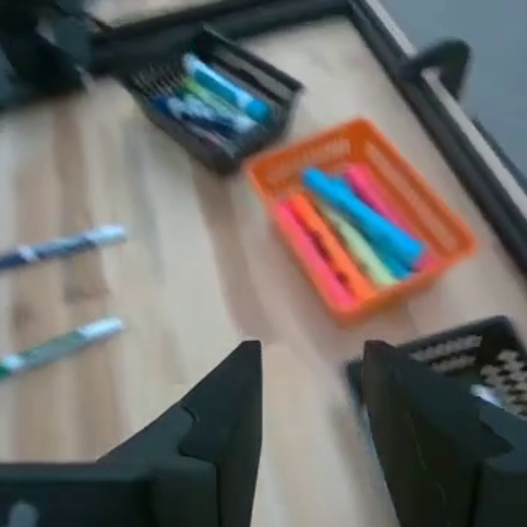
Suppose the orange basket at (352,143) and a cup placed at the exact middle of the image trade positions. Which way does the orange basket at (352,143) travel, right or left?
left
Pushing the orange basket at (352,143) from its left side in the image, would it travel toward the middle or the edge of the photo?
the edge
